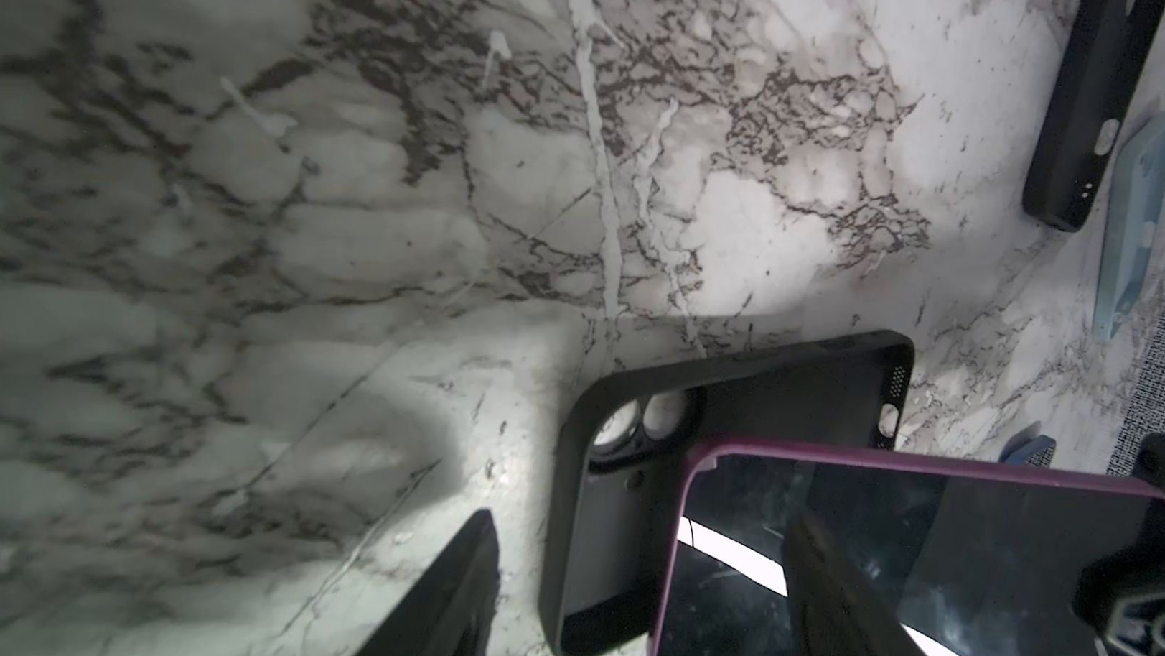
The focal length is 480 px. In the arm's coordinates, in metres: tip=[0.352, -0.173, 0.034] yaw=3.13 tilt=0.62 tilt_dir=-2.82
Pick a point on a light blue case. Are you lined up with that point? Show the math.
Light blue case: pixel (1145, 155)
Spot straight below the gripper: (578, 478)
Gap right in the image ≈ 0.400 m
Gap up in the image ≈ 0.057 m
Image right, in the arm's axes = (cos(yaw), sin(yaw)) = (cos(3.13), sin(3.13)) = (-1.000, 0.012)
Image up, in the arm's axes = (-sin(yaw), cos(yaw)) = (-0.012, -1.000)
Move = gap right * image right + gap up * image up = 0.400 * (-1.000, 0.012) + 0.057 * (-0.012, -1.000) = (-0.401, -0.052) m
Target = tip + move = (0.352, -0.173) + (-0.401, -0.052) = (-0.049, -0.225) m
Distance to move = sqrt((-0.401)^2 + (-0.052)^2) = 0.404 m
Lined up (within 0.02 m)? 0.404 >= 0.02, so no
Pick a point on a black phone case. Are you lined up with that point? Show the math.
Black phone case: pixel (1117, 26)
Spot straight below the gripper: (578, 478)
Gap right in the image ≈ 0.313 m
Gap up in the image ≈ 0.119 m
Image right, in the arm's axes = (cos(yaw), sin(yaw)) = (cos(3.13), sin(3.13)) = (-1.000, 0.012)
Image up, in the arm's axes = (-sin(yaw), cos(yaw)) = (-0.012, -1.000)
Move = gap right * image right + gap up * image up = 0.313 * (-1.000, 0.012) + 0.119 * (-0.012, -1.000) = (-0.314, -0.115) m
Target = tip + move = (0.352, -0.173) + (-0.314, -0.115) = (0.038, -0.288) m
Distance to move = sqrt((-0.314)^2 + (-0.115)^2) = 0.334 m
Lined up (within 0.02 m)? 0.334 >= 0.02, so no
